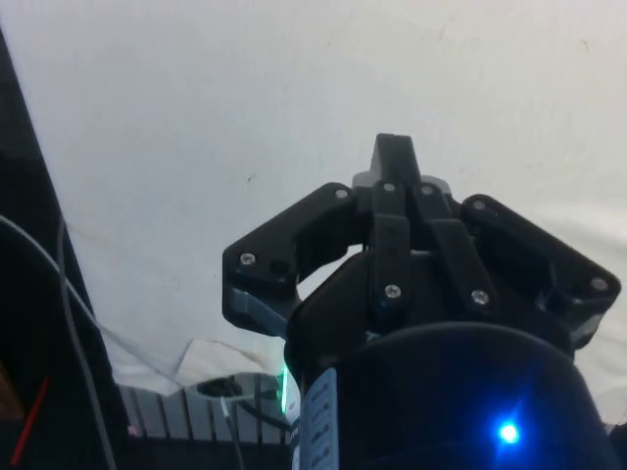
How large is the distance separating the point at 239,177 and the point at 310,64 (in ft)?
0.509

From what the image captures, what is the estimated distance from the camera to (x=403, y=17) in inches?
20.68

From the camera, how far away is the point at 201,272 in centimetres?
76.0

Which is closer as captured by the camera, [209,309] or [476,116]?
[476,116]

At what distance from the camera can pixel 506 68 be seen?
554 mm

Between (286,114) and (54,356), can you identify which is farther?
(54,356)

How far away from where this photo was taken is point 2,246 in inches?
44.04

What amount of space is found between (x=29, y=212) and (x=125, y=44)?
2.033 ft

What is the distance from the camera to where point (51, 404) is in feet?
3.734

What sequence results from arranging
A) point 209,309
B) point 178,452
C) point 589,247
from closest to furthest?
1. point 589,247
2. point 209,309
3. point 178,452

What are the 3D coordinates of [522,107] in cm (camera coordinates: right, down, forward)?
(20.1, -13.4, 58.1)

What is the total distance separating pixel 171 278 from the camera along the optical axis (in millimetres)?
770

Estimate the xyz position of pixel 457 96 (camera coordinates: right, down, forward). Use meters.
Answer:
(0.136, -0.144, 0.576)

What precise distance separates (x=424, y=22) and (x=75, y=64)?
0.327 meters

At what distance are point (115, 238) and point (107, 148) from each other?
13.3 cm

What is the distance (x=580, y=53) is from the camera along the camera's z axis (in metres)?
0.542

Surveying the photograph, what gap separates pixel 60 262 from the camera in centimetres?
75.2

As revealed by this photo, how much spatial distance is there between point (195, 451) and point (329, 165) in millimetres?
664

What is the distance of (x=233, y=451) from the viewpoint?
106.4 centimetres

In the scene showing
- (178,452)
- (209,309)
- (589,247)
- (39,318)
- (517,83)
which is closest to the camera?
(517,83)

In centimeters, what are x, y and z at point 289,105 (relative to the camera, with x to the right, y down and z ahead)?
(-2.6, -13.9, 59.0)

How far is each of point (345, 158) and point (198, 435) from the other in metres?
0.630

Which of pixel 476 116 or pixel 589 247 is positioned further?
pixel 589 247
